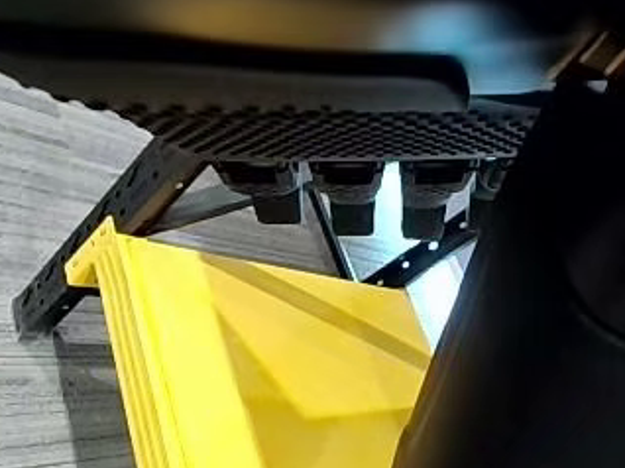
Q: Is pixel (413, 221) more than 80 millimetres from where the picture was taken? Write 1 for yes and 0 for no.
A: 1
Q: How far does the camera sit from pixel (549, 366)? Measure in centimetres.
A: 8.1
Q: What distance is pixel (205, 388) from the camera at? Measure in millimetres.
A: 547
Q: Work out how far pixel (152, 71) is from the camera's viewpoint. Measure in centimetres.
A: 7.0
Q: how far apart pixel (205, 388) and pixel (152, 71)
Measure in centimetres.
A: 50.9
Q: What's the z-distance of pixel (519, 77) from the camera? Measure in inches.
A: 2.5
